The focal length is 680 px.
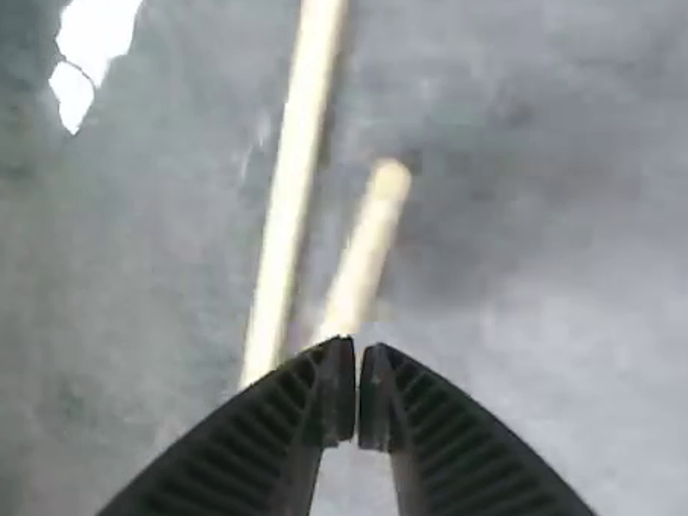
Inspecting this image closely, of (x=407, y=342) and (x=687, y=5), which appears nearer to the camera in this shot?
(x=687, y=5)

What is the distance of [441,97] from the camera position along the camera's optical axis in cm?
11.2

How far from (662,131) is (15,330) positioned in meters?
0.13

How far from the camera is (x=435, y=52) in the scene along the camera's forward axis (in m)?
0.11

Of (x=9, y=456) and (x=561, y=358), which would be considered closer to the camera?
(x=561, y=358)

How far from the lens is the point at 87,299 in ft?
0.46

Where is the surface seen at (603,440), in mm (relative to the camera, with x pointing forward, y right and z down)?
(153, 59, 42)

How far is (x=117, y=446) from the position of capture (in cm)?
16.2

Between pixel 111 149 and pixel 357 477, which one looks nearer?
pixel 111 149

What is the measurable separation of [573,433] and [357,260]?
67 millimetres

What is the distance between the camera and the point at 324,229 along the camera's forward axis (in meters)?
0.13

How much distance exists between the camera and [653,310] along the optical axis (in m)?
0.13

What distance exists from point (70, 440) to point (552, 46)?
133 mm

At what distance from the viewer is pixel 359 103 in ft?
0.37

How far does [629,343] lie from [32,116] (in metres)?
0.12

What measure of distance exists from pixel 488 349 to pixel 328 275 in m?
0.04

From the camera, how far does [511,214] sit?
123mm

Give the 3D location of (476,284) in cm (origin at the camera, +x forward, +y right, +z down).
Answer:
(13.2, 2.6, 0.5)

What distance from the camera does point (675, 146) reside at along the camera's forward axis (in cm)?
11.3

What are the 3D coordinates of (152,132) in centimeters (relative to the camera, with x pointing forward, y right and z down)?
(11.9, -3.2, -2.1)

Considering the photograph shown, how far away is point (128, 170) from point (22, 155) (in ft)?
0.06

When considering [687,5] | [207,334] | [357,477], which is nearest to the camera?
[687,5]

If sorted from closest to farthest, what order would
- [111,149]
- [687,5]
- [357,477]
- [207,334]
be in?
1. [687,5]
2. [111,149]
3. [207,334]
4. [357,477]
